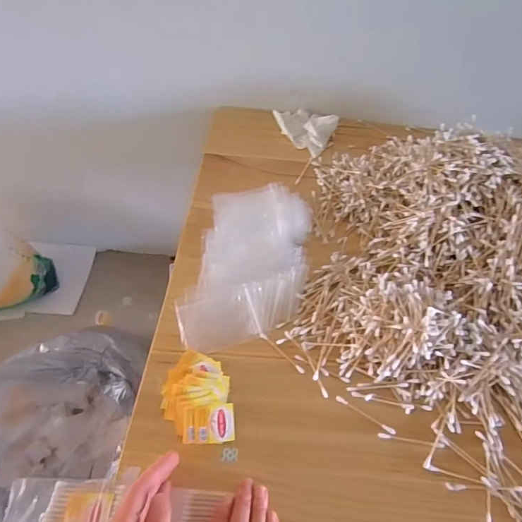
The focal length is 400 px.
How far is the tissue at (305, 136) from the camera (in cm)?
77.9
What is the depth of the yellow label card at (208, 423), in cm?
46.7
